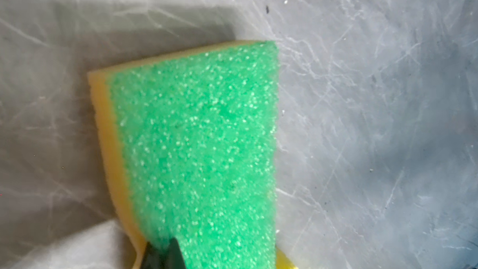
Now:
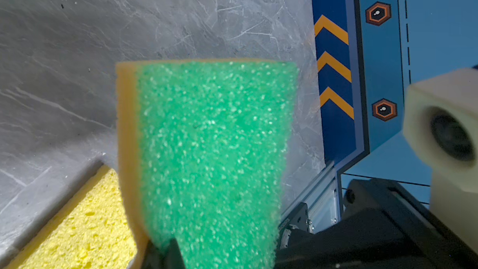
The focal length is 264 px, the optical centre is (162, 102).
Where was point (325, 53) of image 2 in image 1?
out of view
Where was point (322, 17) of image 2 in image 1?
out of view
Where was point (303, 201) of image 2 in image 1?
[477, 267]
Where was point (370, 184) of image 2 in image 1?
moved
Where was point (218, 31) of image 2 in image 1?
[456, 33]
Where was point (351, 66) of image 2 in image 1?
out of view
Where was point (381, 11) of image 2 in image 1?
out of view
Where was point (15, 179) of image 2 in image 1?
out of view
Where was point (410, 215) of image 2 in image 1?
out of view
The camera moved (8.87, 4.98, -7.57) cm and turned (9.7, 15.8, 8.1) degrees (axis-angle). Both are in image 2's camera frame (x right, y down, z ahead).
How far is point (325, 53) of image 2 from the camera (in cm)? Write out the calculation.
In image 1: out of view, so can't triangulate
Depth by eye ~ 64.9 cm
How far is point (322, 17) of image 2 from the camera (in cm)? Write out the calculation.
In image 1: out of view, so can't triangulate
Depth by eye ~ 64.2 cm
